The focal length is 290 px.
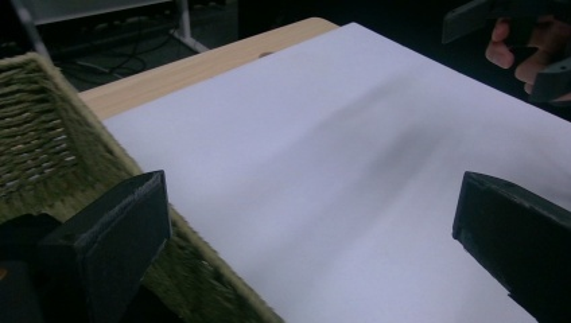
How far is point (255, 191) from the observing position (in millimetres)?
310

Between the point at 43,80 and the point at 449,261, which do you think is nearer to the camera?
the point at 43,80

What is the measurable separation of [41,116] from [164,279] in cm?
16.9

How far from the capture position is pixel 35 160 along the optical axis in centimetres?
25.4

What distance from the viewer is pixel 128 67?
155.1 cm

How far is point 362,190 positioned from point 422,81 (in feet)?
0.981

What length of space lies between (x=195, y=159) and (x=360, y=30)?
0.488 meters

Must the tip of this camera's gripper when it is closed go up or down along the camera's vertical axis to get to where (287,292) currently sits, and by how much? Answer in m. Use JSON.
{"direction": "down", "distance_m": 0.103}

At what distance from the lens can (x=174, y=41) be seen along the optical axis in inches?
70.73

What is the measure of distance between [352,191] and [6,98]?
0.314 m

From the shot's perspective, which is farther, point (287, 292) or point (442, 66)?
point (442, 66)

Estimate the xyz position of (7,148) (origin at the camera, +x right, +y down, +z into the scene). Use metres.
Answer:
(-0.224, -0.010, 0.233)

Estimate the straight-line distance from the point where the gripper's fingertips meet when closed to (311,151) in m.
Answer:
0.253

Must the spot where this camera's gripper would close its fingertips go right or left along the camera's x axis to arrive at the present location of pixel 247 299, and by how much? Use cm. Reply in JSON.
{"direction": "left", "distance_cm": 2.6}

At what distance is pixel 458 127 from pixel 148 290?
45.4cm

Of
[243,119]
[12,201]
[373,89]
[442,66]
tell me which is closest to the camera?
[12,201]

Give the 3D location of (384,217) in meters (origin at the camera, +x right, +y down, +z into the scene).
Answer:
(0.106, 0.060, 0.313)

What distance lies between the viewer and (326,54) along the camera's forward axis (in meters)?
0.534

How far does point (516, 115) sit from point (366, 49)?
0.284m

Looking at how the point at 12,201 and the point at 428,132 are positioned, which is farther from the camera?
the point at 428,132

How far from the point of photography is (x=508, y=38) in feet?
0.847

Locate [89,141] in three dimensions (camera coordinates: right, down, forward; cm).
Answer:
(-13.8, -1.4, 20.5)

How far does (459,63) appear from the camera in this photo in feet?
3.095

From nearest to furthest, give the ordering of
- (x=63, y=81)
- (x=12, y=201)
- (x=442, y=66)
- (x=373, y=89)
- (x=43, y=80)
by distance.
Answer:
(x=63, y=81) < (x=43, y=80) < (x=12, y=201) < (x=373, y=89) < (x=442, y=66)

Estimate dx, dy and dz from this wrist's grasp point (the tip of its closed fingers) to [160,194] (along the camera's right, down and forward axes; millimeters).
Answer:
(-44, 2, -32)

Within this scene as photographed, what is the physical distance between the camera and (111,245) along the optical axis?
0.196 feet

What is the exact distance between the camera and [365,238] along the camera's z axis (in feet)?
0.960
